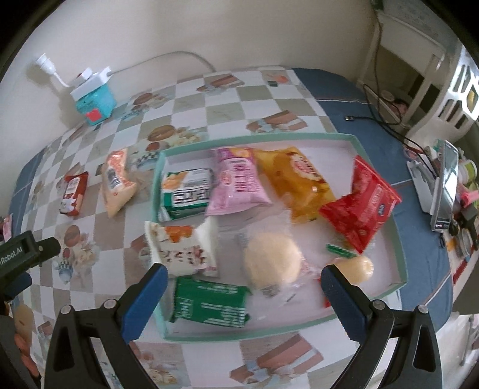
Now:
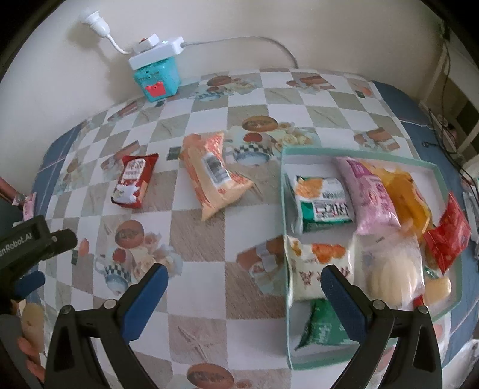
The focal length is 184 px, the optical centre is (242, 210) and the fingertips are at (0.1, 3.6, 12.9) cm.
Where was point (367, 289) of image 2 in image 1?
[243, 270]
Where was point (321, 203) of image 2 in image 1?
[181, 192]
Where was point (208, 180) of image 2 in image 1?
[107, 187]
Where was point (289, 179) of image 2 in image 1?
[160, 177]
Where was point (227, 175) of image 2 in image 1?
[118, 181]
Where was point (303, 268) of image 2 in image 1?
[161, 247]
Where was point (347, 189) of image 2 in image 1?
[213, 175]
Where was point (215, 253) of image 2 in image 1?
[118, 242]
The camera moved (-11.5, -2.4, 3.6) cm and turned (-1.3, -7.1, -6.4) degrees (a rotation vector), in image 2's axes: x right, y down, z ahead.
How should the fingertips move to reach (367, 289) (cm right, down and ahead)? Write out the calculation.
Match in image 1: (243, 270)
Lens distortion: too large to triangulate
Depth ~ 14.8 cm
Right of the camera ~ 13.1 cm
Down from the camera ~ 8.3 cm
Offset = (right, down, depth) - fingertips = (13.1, 8.3, 14.8) - (0.1, 3.6, 12.9) = (13.0, 4.7, 1.9) cm
Between the fingers? no
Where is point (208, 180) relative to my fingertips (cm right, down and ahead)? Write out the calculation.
Match in image 1: (107, 187)
Lens distortion: too large to triangulate
Depth ~ 18.0 cm
Right of the camera ~ -3.4 cm
Down from the camera ~ -3.1 cm
Offset = (right, down, depth) - fingertips = (-3.4, -3.1, 18.0) - (0.1, 3.6, 12.9) = (-3.5, -6.7, 5.1) cm
Between the fingers? no
